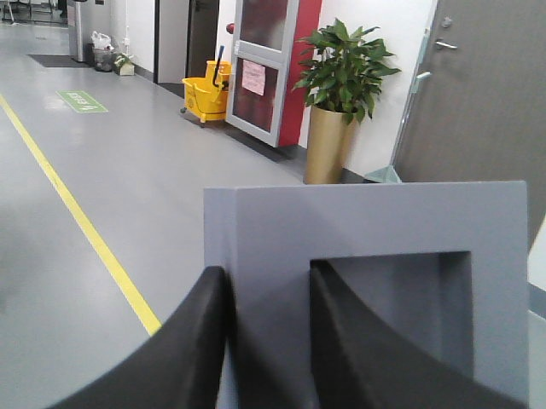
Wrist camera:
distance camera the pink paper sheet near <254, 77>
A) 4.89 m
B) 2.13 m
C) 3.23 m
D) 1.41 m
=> C)
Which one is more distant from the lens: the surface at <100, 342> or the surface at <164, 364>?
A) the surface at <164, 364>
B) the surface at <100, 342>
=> B)
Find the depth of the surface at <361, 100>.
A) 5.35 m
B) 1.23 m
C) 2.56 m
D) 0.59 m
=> C)
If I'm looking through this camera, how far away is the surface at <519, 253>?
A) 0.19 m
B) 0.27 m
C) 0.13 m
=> C)
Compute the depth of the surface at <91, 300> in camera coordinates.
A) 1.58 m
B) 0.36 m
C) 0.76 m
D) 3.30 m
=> A)
